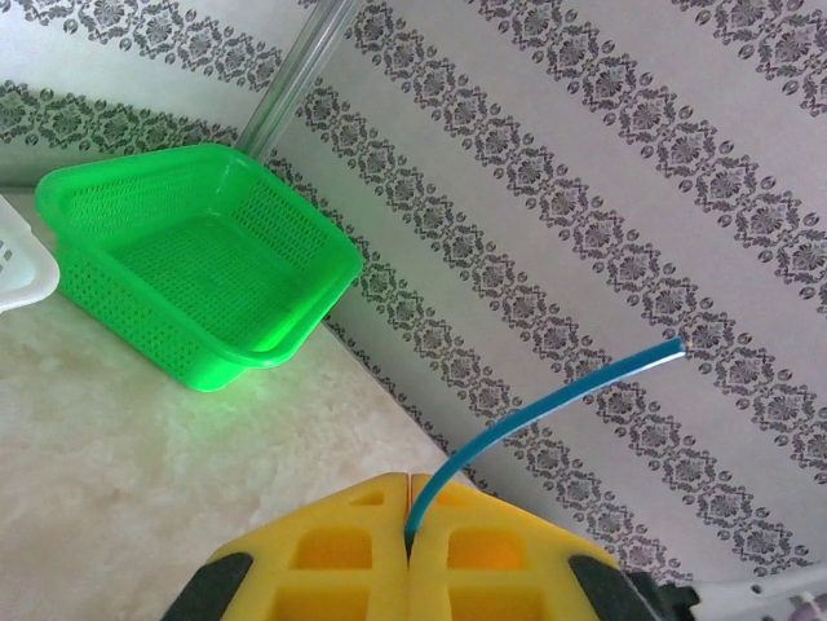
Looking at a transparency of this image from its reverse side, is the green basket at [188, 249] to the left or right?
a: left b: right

b

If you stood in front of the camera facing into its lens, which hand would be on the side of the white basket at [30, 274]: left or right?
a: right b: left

a

